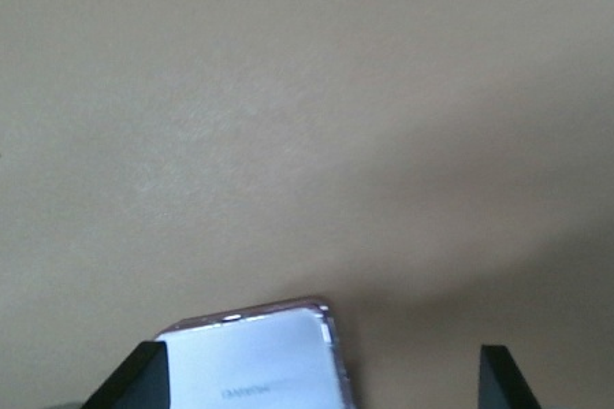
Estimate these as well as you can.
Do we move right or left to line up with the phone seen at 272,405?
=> left
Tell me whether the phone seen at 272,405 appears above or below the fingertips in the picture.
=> below
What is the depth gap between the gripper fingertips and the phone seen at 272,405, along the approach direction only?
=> ~4.1 centimetres
